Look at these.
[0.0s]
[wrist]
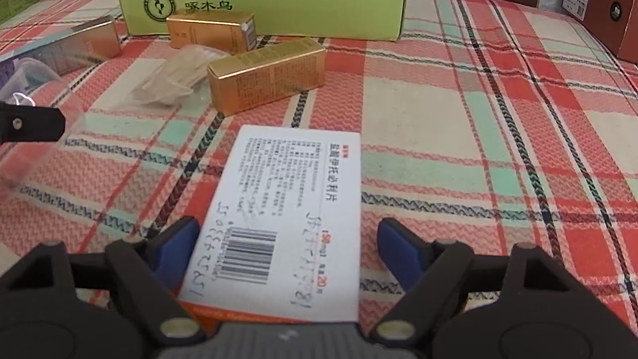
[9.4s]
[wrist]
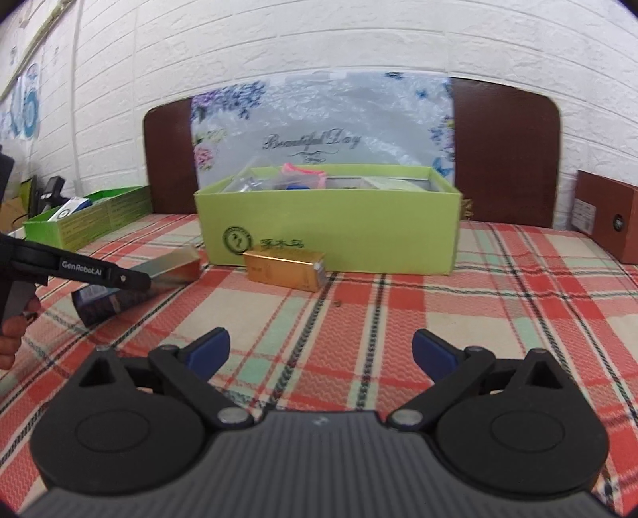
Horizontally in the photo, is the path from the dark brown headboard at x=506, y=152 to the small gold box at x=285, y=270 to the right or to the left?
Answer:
left
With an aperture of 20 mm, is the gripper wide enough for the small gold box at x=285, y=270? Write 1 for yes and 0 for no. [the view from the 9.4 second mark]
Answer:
0
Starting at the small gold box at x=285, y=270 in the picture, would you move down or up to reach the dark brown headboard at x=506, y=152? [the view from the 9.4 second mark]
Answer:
up
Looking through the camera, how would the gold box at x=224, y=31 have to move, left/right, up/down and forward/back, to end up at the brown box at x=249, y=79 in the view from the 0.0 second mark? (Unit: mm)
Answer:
27 right, 50 down, 61 back
